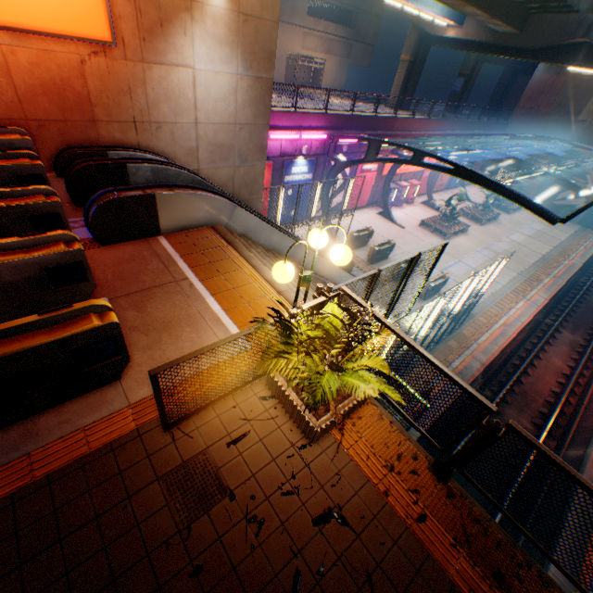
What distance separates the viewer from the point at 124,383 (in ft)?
13.3

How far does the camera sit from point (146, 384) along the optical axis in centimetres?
408

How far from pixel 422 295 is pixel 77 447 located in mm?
17133

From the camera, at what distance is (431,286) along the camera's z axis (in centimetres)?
1655

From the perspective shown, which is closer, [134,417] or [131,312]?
[134,417]

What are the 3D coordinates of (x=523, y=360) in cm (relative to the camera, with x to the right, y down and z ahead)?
(1261, 358, 1650)

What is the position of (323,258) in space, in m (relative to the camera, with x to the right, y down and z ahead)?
(1.14, -1.60, 12.35)

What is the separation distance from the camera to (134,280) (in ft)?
18.5

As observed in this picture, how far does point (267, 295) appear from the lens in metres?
5.92

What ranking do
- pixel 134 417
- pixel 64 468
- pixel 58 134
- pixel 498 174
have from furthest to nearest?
pixel 498 174 → pixel 58 134 → pixel 134 417 → pixel 64 468

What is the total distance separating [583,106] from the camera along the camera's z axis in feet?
99.2

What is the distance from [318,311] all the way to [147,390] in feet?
8.46

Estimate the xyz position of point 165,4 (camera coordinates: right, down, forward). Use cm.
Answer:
(-349, -778, 789)

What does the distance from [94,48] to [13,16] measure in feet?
5.00

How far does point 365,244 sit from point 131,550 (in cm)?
2046

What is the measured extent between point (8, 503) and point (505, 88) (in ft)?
227

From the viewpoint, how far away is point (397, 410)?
429 cm

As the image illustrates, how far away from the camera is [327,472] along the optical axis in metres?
3.61

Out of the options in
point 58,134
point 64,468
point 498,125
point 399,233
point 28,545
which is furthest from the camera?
point 498,125

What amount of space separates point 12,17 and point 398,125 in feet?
75.8

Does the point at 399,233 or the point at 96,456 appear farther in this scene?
the point at 399,233

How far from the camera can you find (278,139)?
17203 millimetres

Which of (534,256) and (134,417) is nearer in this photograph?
(134,417)
